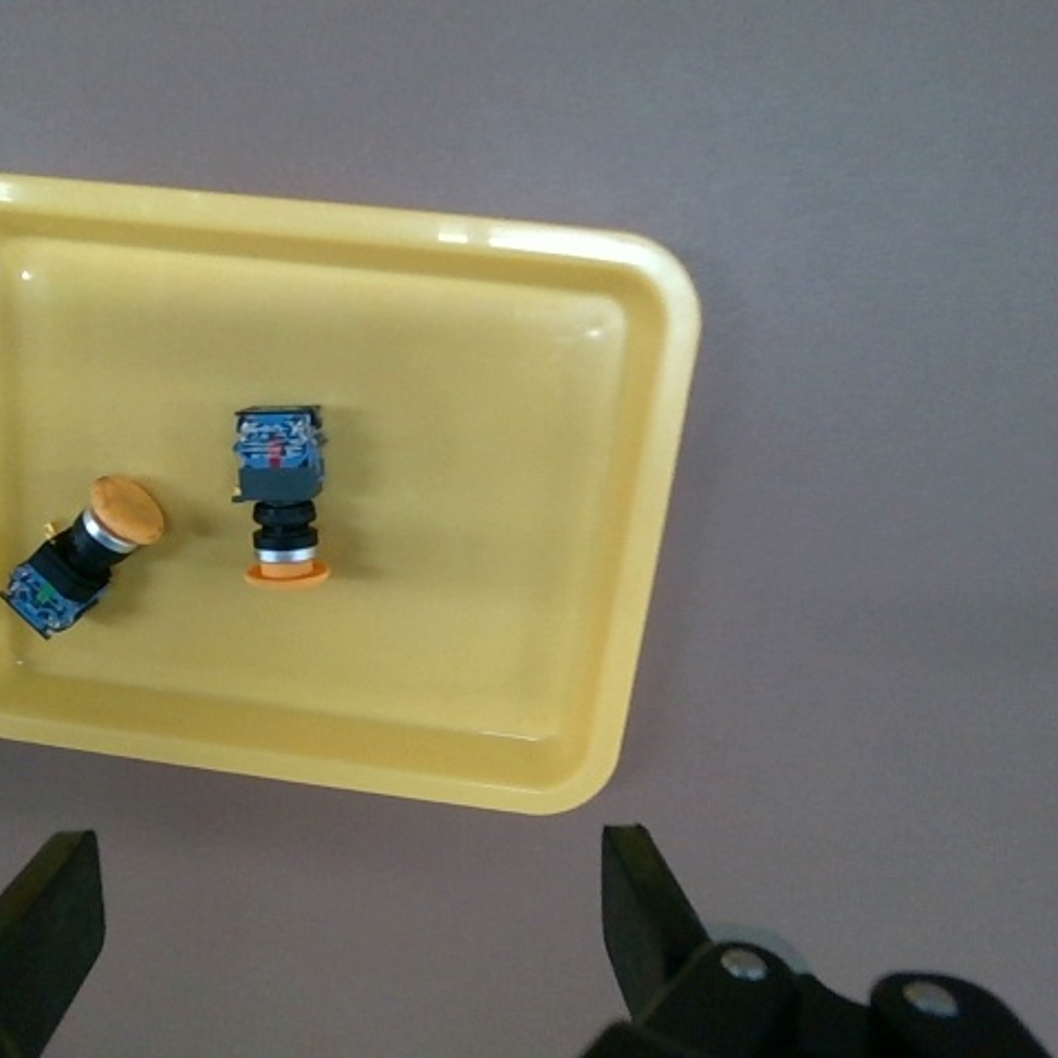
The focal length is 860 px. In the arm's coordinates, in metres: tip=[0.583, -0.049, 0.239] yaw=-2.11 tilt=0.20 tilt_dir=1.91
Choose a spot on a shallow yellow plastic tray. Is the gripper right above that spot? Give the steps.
Shallow yellow plastic tray: pixel (494, 364)
Where the gripper would land: (447, 520)
Offset right in the picture ≈ 0.021 m
Offset up in the picture ≈ 0.072 m
Picture right, in the arm's axes = (cos(yaw), sin(yaw)) = (cos(-2.11), sin(-2.11)) = (-0.513, -0.858)
Picture up, in the arm's axes = (-sin(yaw), cos(yaw)) = (0.858, -0.513)
Move = offset right × picture right + offset up × picture up = 0.021 × (-0.513, -0.858) + 0.072 × (0.858, -0.513) = (0.051, -0.055) m
New position = tip + move = (0.583, -0.049) + (0.051, -0.055) = (0.634, -0.104) m
Distance to move = √(0.051² + (-0.055)²) = 0.075 m
Lined up (within 0.02 m)? 0.075 ≥ 0.02, so no
